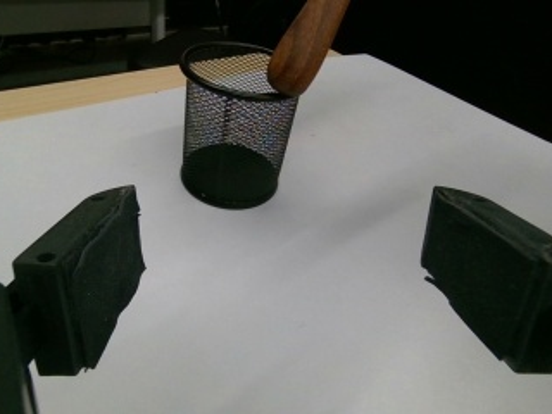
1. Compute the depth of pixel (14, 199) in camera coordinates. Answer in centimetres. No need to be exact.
about 26 cm
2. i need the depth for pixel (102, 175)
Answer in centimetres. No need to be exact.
about 30 cm
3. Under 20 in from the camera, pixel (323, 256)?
yes
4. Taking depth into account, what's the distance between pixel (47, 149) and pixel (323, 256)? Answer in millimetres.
about 245 mm
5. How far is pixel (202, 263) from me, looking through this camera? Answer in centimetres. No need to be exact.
about 25 cm
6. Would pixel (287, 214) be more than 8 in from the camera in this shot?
yes
